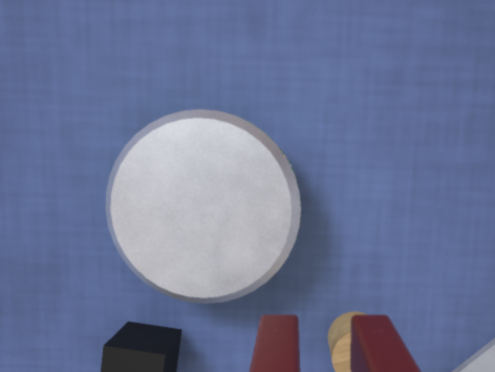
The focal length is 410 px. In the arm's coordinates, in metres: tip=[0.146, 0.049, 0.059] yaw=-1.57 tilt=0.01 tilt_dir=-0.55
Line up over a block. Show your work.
Block: pixel (138, 366)
Spot straight below the gripper: (312, 275)
Gap right in the picture: about -0.082 m
Gap up in the picture: about -0.035 m
Picture right, in the arm's axes = (cos(yaw), sin(yaw)) = (cos(-1.57), sin(-1.57)) = (0.001, -1.000)
Picture up, in the arm's axes = (-sin(yaw), cos(yaw)) = (1.000, 0.001)
Move = gap right * picture right + gap up * picture up = -0.082 * (0.001, -1.000) + (-0.035) * (1.000, 0.001) = (-0.035, 0.082) m
Target = tip + move = (0.146, 0.049) + (-0.035, 0.082) = (0.111, 0.131) m
Distance to move = sqrt((-0.035)^2 + 0.082^2) = 0.089 m
Lined up already (within 0.02 m)? 0.089 >= 0.02, so no
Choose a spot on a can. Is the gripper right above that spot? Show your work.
Can: pixel (202, 206)
Spot straight below the gripper: (312, 275)
Gap right in the picture: about -0.049 m
Gap up in the picture: about 0.040 m
Picture right, in the arm's axes = (cos(yaw), sin(yaw)) = (cos(-1.57), sin(-1.57)) = (0.001, -1.000)
Picture up, in the arm's axes = (-sin(yaw), cos(yaw)) = (1.000, 0.001)
Move = gap right * picture right + gap up * picture up = -0.049 * (0.001, -1.000) + 0.040 * (1.000, 0.001) = (0.040, 0.049) m
Target = tip + move = (0.146, 0.049) + (0.040, 0.049) = (0.186, 0.098) m
Distance to move = sqrt(0.040^2 + 0.049^2) = 0.063 m
Lined up (within 0.02 m)? 0.063 >= 0.02, so no
